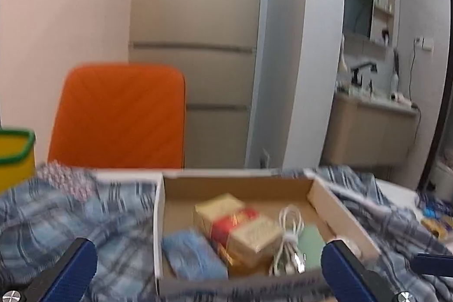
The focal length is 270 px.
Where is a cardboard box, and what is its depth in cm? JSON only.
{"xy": [180, 189], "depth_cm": 37.5}
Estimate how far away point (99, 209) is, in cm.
34.4
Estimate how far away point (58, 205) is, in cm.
29.1
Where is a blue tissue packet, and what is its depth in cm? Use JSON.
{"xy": [190, 254], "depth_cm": 25.0}
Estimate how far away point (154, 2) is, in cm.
87.0
